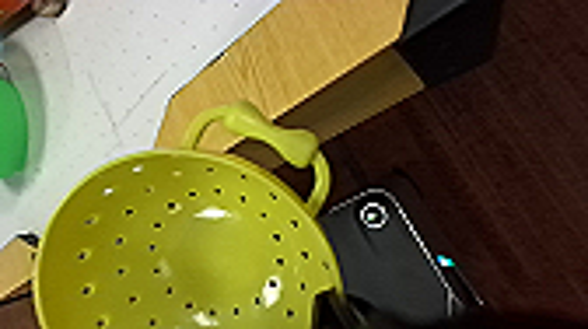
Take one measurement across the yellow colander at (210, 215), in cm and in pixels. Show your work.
True size ~ 11.9 cm
Opposite edges: (57, 215), (313, 215)
Size in the image = 313 - 57 = 256 px
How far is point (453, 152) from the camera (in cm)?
84.8
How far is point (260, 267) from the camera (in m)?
0.172
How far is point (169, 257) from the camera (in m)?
0.177
